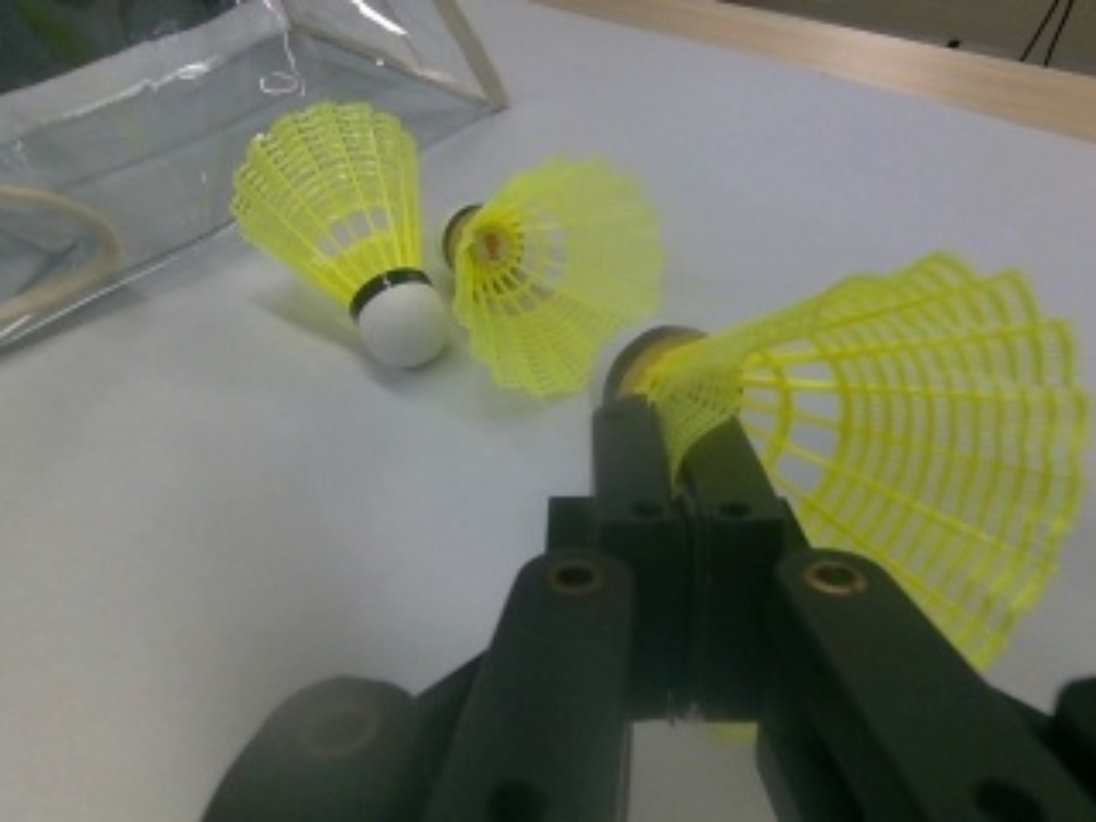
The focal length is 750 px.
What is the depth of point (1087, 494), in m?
0.176
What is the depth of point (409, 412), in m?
0.220
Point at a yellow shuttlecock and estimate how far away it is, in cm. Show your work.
Location: (327, 196)
Edge pixels: (269, 252), (420, 225)
Span in pixels = sqrt((420 - 269)**2 + (252 - 225)**2) = 153 px
True span ~ 5.0 cm
Distance = focal length * true span / span in pixels = 750 * 5.0 / 153 = 24.5 cm
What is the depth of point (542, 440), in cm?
20.7
